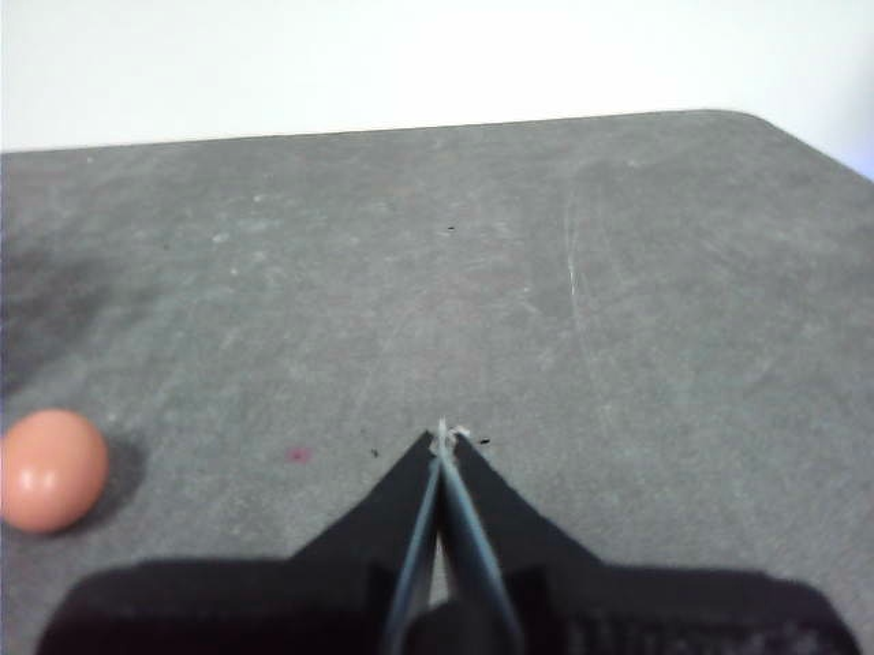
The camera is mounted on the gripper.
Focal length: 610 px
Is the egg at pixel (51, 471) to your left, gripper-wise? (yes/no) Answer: Yes.
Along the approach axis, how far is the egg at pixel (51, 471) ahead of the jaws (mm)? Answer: Looks like 95 mm.
